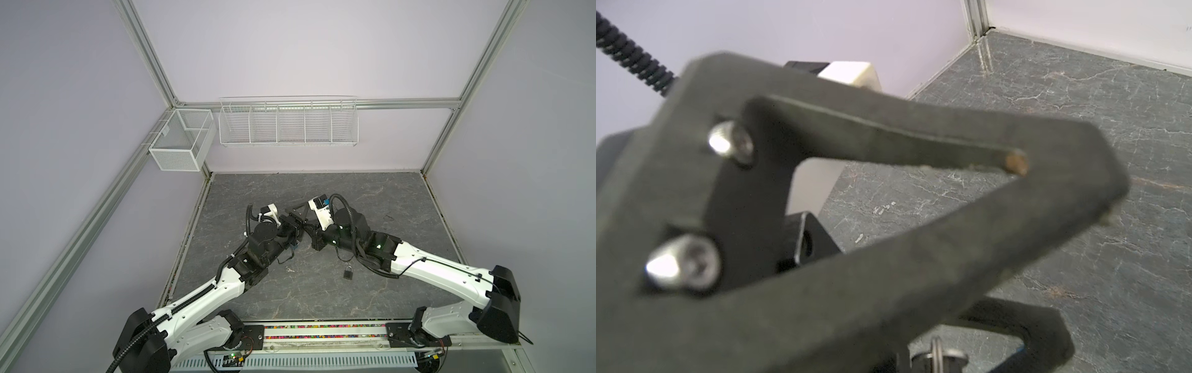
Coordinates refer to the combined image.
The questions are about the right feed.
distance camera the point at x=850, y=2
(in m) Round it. Maybe 0.59 m.
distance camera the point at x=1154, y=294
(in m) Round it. Maybe 0.31 m.
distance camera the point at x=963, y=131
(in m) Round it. Maybe 0.06 m.
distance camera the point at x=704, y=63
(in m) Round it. Maybe 0.07 m.
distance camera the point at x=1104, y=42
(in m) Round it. Maybe 0.54 m.
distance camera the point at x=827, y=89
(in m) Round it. Maybe 0.07 m.
